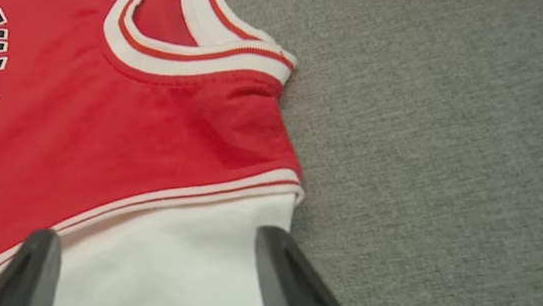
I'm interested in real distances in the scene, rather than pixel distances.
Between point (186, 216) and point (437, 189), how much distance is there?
78 mm

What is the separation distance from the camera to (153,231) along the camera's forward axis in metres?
0.145

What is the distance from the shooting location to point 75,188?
0.174 m

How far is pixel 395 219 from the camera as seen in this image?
16.4 cm

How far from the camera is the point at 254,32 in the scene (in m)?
0.227

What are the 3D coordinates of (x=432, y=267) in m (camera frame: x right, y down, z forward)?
(0.045, 0.033, 0.154)

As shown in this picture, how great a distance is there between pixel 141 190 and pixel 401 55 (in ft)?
0.371

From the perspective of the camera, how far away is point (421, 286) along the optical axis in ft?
0.494

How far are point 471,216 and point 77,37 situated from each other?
0.193 m

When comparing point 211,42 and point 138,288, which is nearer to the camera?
point 138,288

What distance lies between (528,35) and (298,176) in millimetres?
105

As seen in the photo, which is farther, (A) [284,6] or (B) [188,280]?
(A) [284,6]

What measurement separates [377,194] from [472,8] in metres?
0.100

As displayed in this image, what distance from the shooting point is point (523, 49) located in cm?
20.7

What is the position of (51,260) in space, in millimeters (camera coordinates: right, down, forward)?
(-43, 21, 91)

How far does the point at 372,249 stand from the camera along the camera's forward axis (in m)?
0.158

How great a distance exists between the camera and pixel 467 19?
0.729 ft

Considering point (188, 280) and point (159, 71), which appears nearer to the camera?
point (188, 280)

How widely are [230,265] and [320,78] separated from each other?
0.304ft

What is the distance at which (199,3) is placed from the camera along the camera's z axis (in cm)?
25.5

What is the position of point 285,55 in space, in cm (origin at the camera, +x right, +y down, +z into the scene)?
(0.5, -3.8, 20.6)
